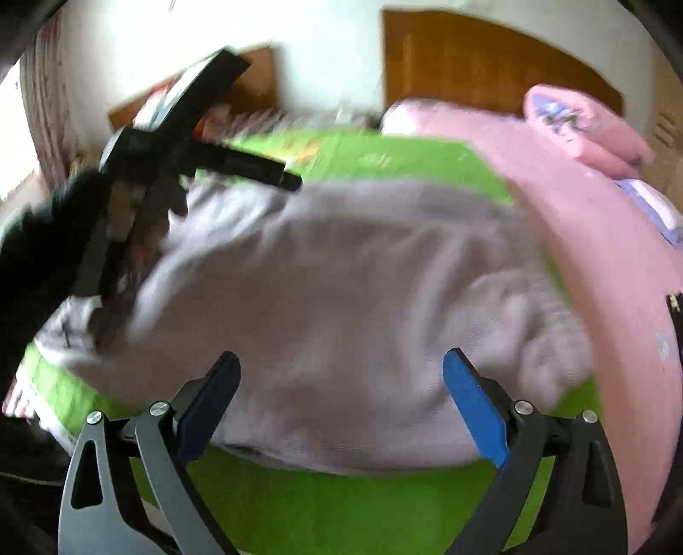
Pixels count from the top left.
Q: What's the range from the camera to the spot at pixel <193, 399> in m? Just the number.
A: 0.069
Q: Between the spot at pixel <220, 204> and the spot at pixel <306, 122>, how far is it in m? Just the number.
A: 1.136
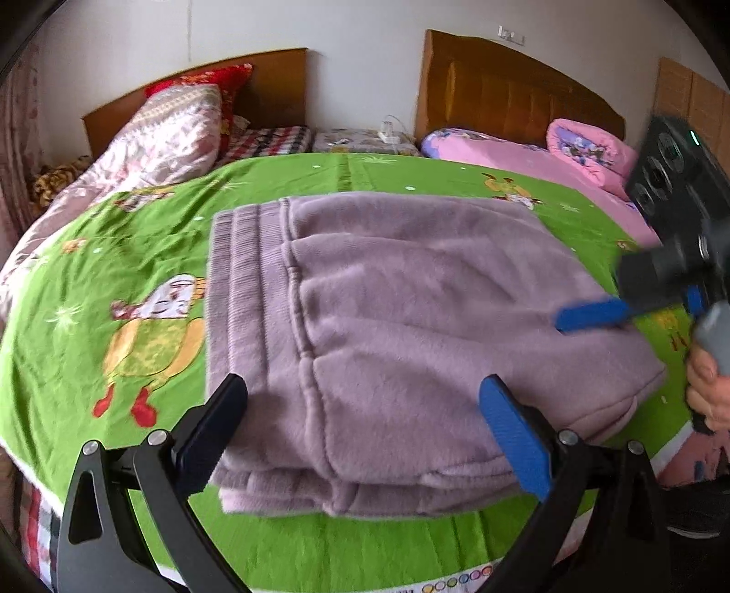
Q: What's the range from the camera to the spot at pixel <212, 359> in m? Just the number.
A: 0.114
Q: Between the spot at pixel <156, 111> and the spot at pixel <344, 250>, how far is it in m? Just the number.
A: 1.303
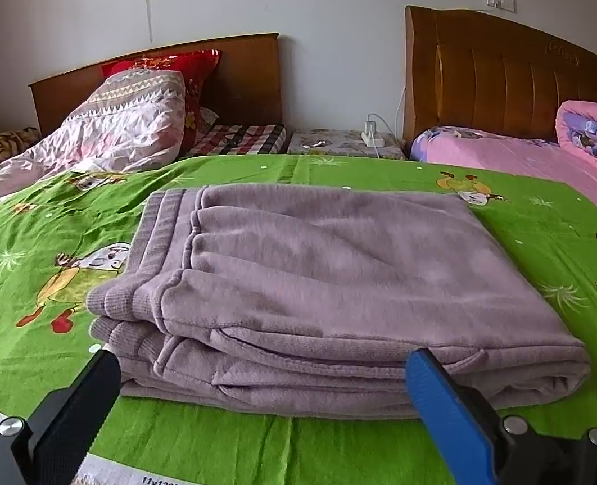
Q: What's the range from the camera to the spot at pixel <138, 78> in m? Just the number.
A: 1.187
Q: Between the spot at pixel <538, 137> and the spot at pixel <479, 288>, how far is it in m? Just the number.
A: 1.635
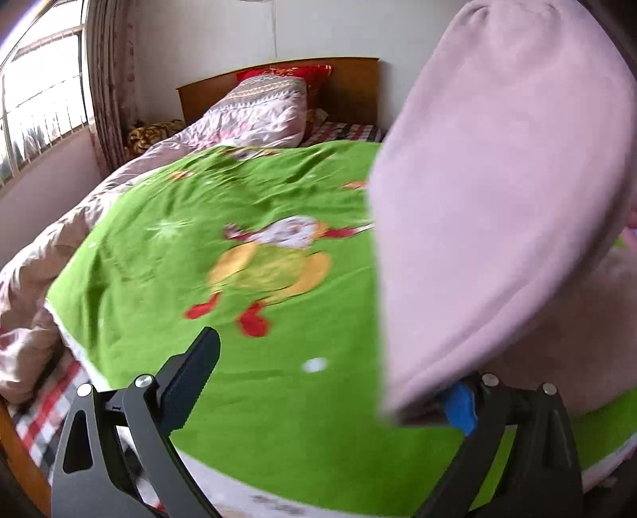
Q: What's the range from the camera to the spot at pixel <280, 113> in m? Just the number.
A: 0.935
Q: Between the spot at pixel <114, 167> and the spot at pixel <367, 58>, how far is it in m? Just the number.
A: 1.815
